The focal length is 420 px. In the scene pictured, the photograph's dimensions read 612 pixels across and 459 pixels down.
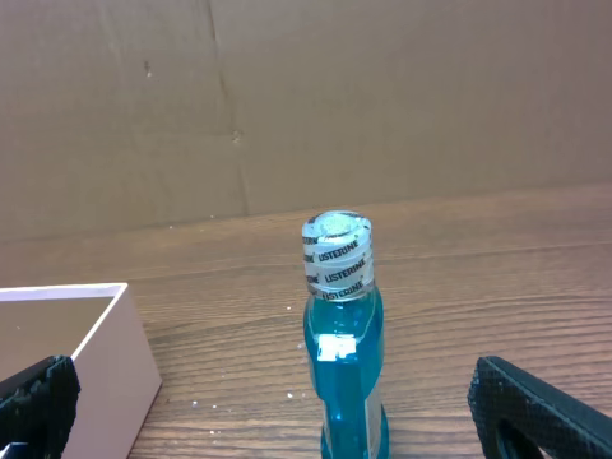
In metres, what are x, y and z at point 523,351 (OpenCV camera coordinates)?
(0.171, 0.096, 0.343)

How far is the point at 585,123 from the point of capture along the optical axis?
0.57 m

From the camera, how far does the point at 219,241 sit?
1.871ft

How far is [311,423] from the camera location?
29.8 cm

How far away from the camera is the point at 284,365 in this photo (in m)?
0.35

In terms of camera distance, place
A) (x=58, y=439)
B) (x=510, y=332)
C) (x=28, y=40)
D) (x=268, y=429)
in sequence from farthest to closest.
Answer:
(x=28, y=40), (x=510, y=332), (x=268, y=429), (x=58, y=439)

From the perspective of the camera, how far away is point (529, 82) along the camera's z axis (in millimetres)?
550

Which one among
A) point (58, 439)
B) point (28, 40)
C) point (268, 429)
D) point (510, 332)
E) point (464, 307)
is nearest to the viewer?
point (58, 439)

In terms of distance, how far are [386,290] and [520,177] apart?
0.31 metres

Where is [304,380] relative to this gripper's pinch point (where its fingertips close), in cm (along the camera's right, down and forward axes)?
(0.7, 8.8, 24.1)

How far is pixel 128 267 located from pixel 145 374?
0.828 ft

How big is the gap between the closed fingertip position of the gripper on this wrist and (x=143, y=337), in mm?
255

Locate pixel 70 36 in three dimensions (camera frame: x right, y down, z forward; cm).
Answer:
(-30.9, -25.5, 51.4)

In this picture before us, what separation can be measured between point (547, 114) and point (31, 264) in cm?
74.4

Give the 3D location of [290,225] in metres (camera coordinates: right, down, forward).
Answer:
(-0.024, -0.006, 0.592)

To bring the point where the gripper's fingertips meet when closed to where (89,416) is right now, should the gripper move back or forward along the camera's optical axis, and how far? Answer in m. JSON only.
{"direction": "forward", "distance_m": 0.144}

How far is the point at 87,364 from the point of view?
24.0 cm

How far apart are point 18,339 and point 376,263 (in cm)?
36.3

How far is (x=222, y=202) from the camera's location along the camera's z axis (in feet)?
2.04

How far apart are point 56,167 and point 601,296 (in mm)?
691

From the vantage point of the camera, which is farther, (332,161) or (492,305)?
(332,161)

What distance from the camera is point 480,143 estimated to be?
23.06 inches

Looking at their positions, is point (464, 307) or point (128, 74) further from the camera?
point (128, 74)

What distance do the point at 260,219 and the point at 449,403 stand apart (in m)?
0.39

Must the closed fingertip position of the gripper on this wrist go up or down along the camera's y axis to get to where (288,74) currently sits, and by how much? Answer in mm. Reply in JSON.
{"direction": "up", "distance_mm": 238}

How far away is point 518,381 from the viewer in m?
0.08

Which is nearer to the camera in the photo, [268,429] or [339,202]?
[268,429]
